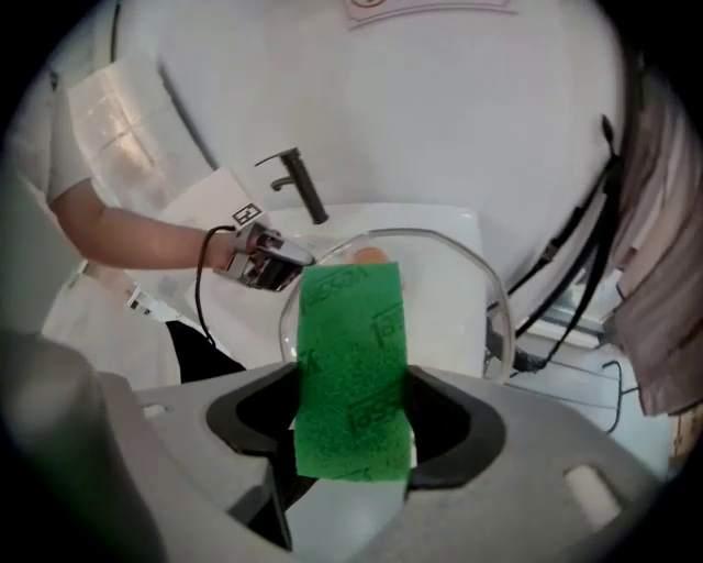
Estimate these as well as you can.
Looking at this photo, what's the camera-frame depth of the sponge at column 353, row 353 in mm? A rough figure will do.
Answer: around 89 mm
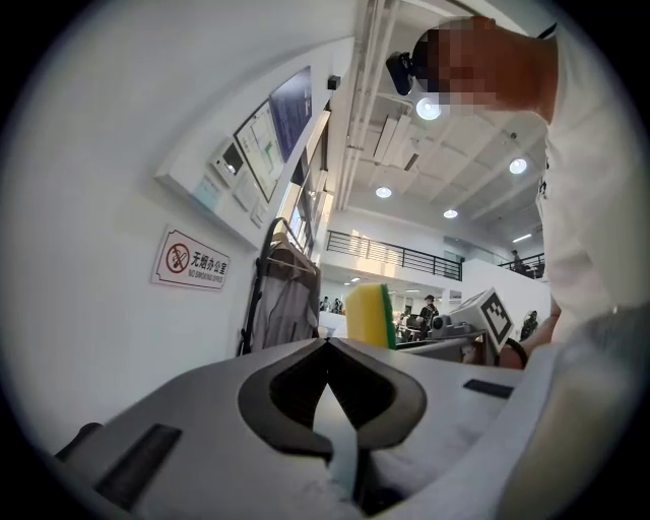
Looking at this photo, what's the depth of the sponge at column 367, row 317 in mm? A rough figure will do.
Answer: around 139 mm
